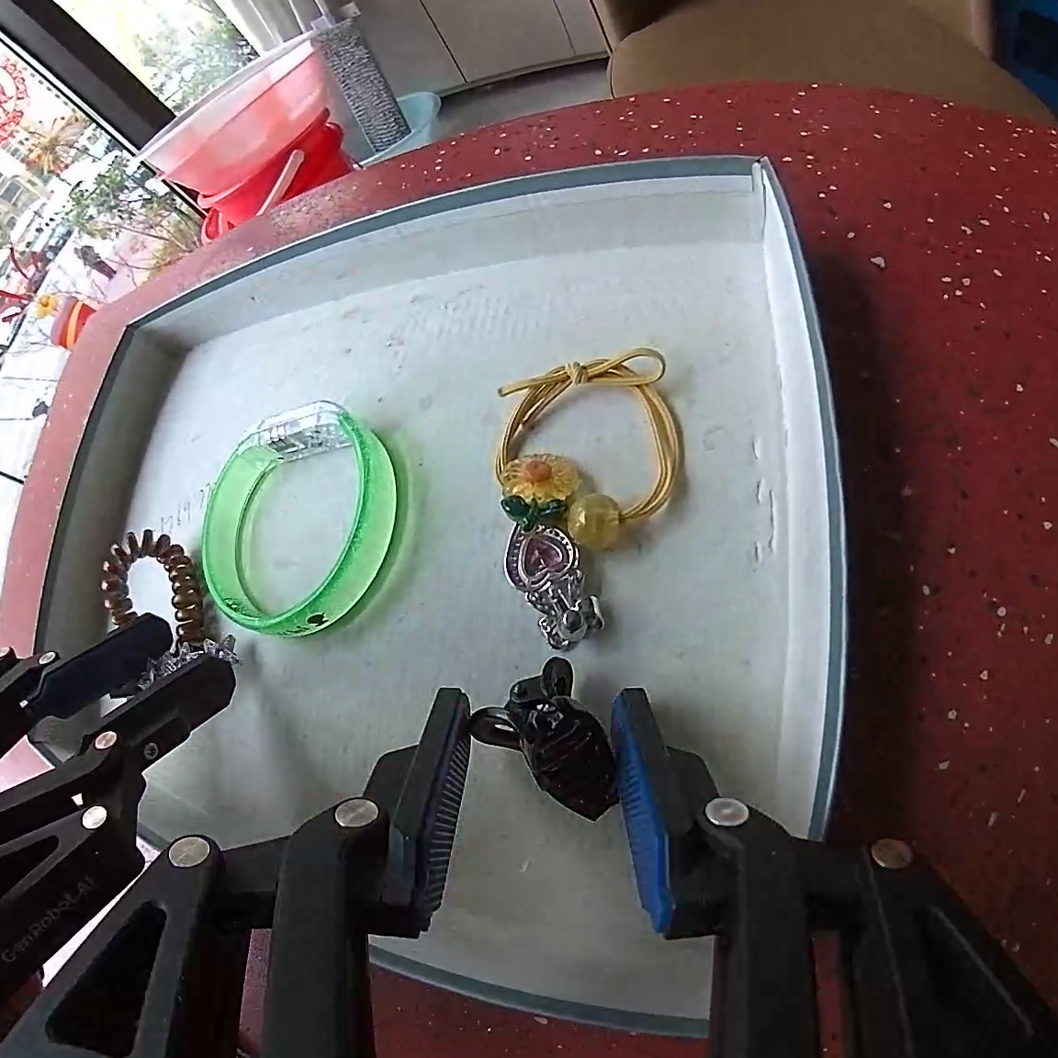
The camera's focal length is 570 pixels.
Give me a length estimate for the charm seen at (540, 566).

I'd say 31 mm.

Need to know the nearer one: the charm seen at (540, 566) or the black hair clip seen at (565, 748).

That would be the black hair clip.

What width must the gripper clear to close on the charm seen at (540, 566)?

Looks like 15 mm.

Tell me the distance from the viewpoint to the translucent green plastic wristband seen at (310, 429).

Maybe 167 mm.

